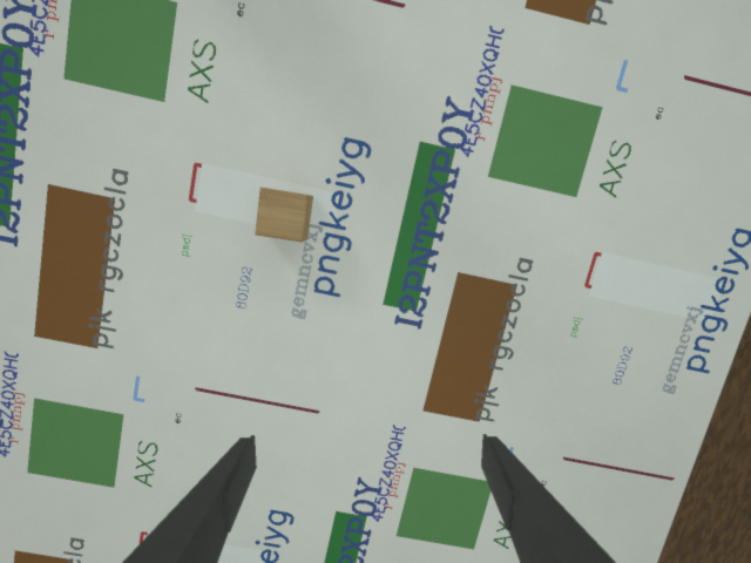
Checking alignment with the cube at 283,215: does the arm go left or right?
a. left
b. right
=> a. left
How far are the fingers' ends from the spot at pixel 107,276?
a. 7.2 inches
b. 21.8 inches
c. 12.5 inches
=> a. 7.2 inches
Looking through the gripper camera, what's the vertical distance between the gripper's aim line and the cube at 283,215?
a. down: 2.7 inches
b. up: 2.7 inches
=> b. up: 2.7 inches
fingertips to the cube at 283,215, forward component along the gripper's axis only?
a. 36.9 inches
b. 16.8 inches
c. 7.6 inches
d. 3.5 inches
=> d. 3.5 inches
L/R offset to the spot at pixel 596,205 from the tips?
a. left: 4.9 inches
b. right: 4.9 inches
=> b. right: 4.9 inches
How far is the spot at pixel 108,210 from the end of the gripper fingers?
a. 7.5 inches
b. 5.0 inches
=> a. 7.5 inches
